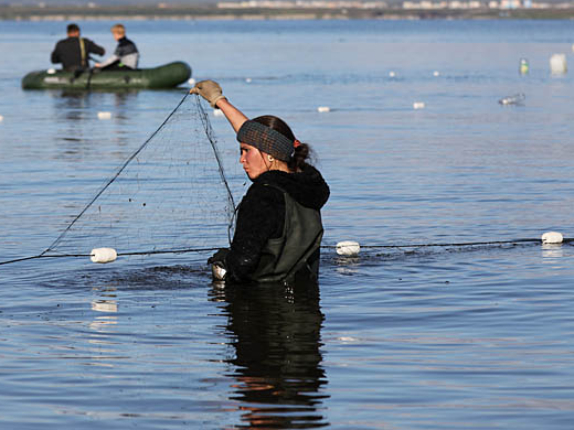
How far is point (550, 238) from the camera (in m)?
14.594
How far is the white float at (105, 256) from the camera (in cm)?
1310.2
